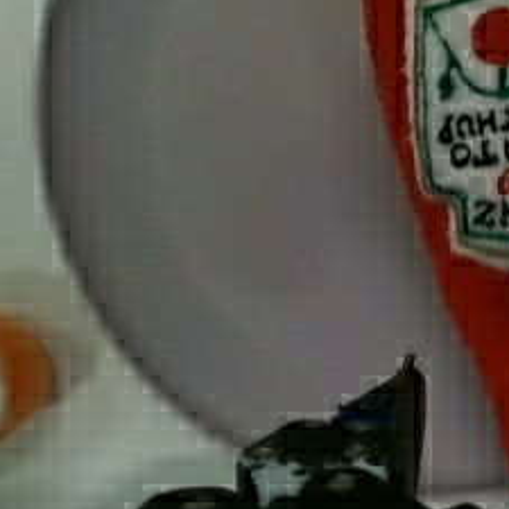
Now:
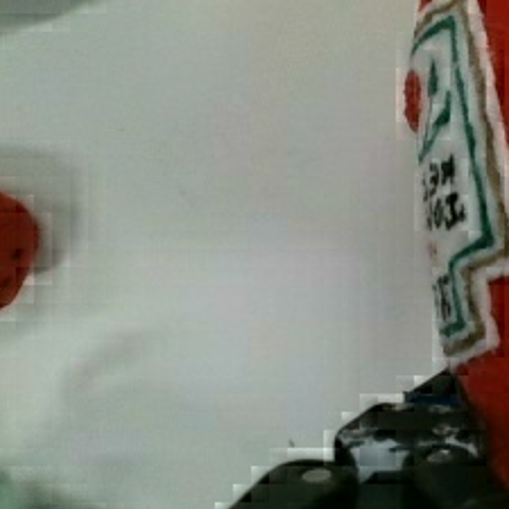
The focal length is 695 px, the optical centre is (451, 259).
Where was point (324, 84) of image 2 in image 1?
out of view
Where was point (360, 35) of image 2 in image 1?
out of view
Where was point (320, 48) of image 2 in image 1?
out of view
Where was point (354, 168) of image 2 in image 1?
out of view
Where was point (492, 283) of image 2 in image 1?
moved
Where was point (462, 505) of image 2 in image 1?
on the gripper
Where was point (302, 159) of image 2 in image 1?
out of view
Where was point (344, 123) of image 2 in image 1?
out of view
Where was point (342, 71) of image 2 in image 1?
out of view
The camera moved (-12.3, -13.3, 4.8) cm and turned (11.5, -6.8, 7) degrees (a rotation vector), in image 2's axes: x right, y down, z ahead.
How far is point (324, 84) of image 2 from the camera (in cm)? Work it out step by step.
Match in image 1: out of view, so can't triangulate
Estimated depth ≈ 23.4 cm
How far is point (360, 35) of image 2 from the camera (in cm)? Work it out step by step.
Match in image 1: out of view, so can't triangulate
Estimated depth ≈ 23.6 cm
